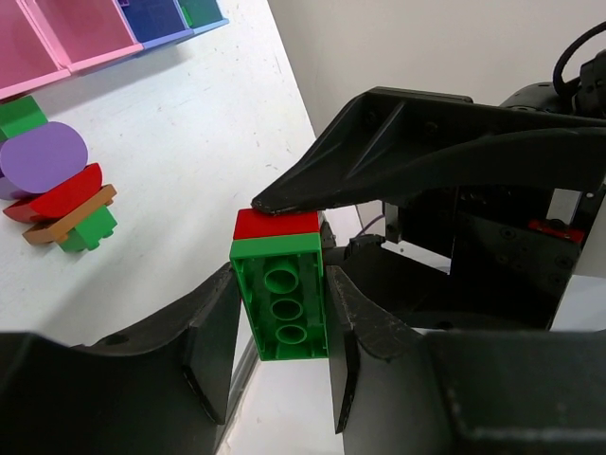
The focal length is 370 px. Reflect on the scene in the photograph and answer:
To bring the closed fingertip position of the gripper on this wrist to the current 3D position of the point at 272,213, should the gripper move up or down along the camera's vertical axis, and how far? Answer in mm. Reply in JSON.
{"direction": "up", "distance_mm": 23}

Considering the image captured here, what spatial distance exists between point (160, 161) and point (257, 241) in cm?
29.6

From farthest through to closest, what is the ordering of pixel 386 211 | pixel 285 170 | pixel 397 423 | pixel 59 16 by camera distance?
pixel 285 170 > pixel 59 16 > pixel 386 211 > pixel 397 423

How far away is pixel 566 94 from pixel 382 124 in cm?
12.5

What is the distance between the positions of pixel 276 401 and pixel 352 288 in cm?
47.7

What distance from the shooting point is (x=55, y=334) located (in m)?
0.27

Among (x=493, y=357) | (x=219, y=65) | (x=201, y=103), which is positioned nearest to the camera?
(x=493, y=357)

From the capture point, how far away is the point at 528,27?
652 mm

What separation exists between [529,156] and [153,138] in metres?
0.35

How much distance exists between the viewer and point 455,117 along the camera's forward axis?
14.5 centimetres

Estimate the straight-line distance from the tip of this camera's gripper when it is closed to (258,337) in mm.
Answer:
30

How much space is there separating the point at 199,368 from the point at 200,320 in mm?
11

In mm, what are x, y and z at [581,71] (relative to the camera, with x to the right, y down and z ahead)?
(144, -80, 185)

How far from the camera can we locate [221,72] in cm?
50.6

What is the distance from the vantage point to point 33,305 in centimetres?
26.2

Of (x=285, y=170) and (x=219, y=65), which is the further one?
(x=285, y=170)

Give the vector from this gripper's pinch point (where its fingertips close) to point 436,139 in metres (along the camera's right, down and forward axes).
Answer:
(0.064, -0.055, 0.005)

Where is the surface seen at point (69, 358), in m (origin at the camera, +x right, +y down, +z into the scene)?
(-0.026, 0.015, 0.042)

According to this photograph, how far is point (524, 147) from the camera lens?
0.405ft

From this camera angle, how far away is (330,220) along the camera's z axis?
2.668ft

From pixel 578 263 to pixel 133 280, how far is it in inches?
12.95

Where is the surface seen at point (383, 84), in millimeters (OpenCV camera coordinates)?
(184, -308, 781)

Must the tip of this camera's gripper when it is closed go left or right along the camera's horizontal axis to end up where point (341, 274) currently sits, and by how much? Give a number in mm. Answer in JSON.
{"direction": "right", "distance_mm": 21}

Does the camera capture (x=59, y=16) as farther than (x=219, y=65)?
No

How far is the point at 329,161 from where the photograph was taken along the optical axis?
15.8cm

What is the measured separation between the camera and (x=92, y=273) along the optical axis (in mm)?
306

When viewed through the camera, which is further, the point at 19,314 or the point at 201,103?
the point at 201,103
